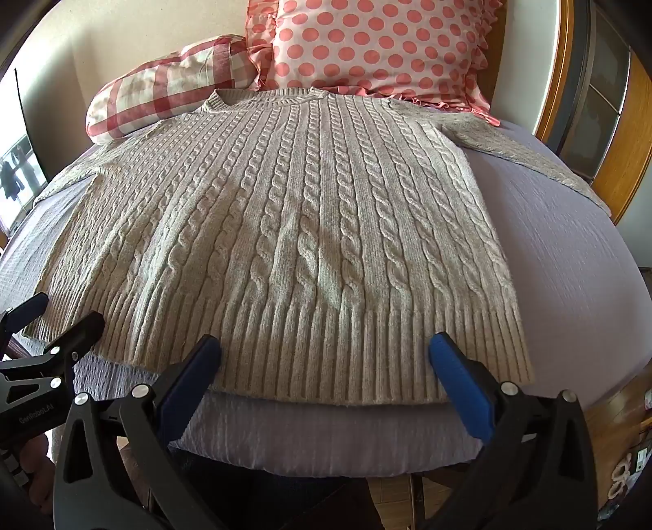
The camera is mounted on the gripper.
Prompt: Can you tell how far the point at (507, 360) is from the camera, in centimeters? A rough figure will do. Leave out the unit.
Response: 10

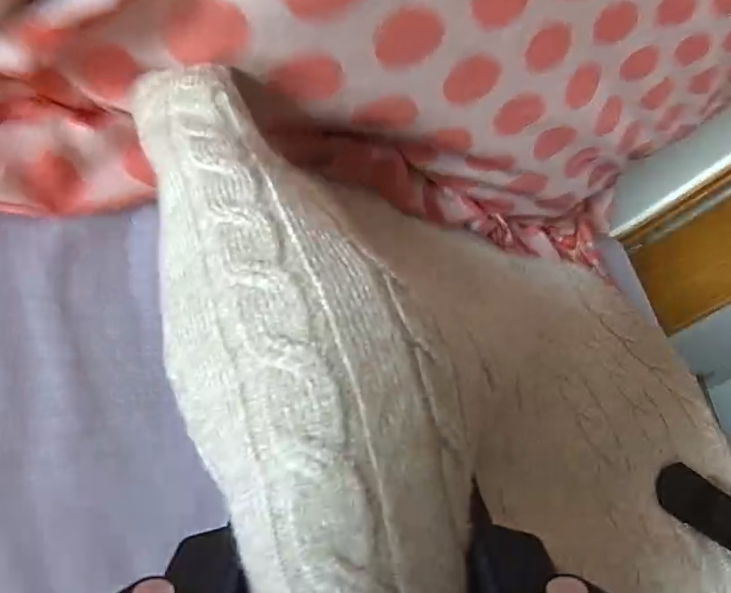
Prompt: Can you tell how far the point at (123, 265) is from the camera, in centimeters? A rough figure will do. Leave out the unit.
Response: 16

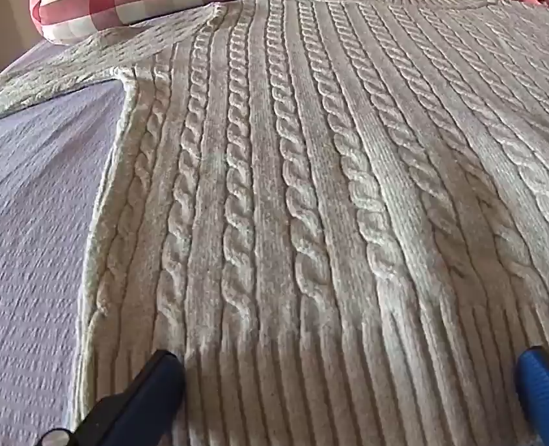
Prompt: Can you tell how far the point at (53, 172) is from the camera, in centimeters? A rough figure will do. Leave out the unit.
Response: 22

